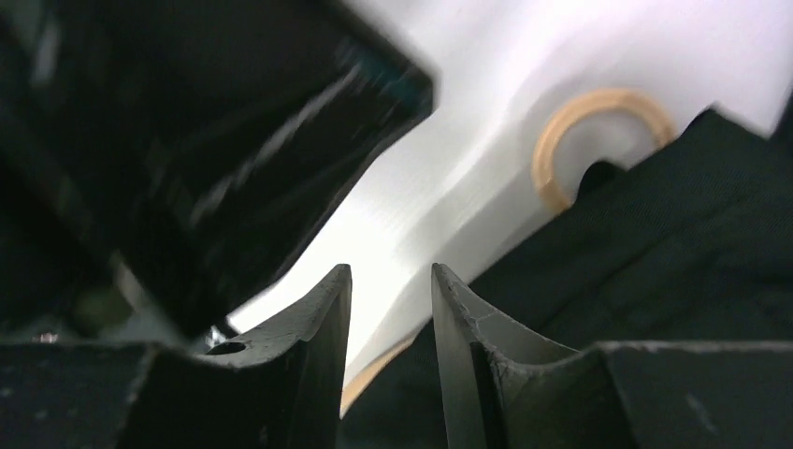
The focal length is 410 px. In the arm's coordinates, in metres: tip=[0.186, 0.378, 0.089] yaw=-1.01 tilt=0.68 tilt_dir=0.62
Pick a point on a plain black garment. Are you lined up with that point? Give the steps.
Plain black garment: at (659, 264)
Spot straight below the gripper: (398, 226)
Offset right in the image: about 0.112 m
Offset up in the image: about -0.003 m
Image right, in the arm's axes = (cos(yaw), sin(yaw)) = (cos(-1.01), sin(-1.01)) = (0.532, -0.847)
Image up, in the arm's axes = (-sin(yaw), cos(yaw)) = (0.847, 0.532)
Move = offset right * image right + offset up * image up = 0.112 * (0.532, -0.847) + (-0.003) * (0.847, 0.532) = (0.057, -0.096) m
Goal = tip + move = (0.186, 0.378) + (0.057, -0.096) = (0.243, 0.282) m
Distance to move = sqrt(0.057^2 + (-0.096)^2) = 0.112 m
Lined up (within 0.02 m)? 0.112 >= 0.02, so no
